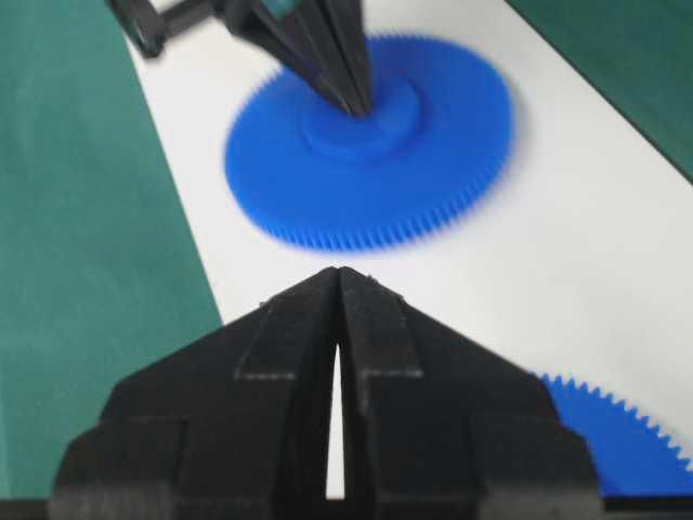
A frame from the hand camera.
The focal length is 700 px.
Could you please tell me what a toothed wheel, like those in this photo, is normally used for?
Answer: Transmitting rotary motion
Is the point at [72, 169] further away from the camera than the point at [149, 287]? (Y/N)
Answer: Y
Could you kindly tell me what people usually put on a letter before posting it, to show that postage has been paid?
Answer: A postage stamp
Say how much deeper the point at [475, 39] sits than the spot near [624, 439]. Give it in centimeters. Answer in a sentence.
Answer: From the camera, the point at [475, 39] is more distant than the spot near [624, 439] by 13.0 cm.
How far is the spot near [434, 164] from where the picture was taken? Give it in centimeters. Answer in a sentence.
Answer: The spot near [434, 164] sits 33.6 cm from the camera.
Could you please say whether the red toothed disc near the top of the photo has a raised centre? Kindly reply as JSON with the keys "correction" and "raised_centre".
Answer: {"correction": "The toothed disc near the top is blue, not red.", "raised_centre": true}
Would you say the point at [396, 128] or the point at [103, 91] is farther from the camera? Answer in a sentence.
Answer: Between the point at [396, 128] and the point at [103, 91], the more distant from the lens is the point at [103, 91].
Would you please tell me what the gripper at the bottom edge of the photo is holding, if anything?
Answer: Nothing that can be seen
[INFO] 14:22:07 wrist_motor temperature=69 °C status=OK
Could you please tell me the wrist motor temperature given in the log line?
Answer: 69 °C
